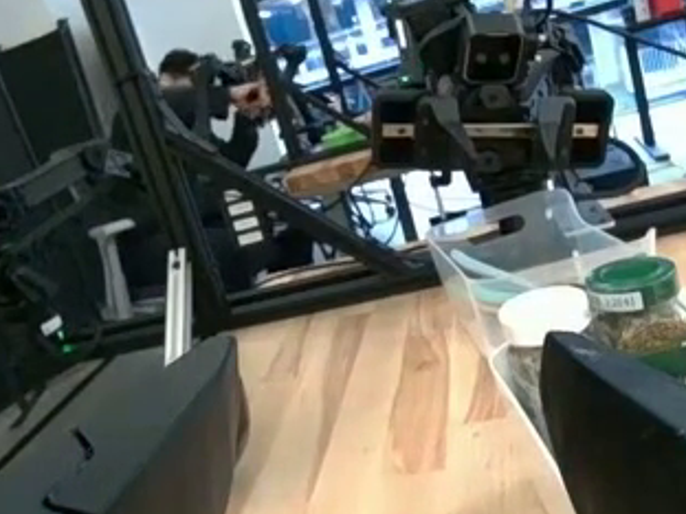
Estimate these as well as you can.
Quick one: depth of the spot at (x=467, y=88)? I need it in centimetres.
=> Approx. 56.8 cm
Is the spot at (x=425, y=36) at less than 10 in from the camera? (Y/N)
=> N
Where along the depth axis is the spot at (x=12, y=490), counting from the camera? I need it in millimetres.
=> Approx. 62 mm
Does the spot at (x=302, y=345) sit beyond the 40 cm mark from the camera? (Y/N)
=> Y
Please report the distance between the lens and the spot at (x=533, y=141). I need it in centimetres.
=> Approx. 55.7 cm
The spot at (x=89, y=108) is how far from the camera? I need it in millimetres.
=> Approx. 3324 mm
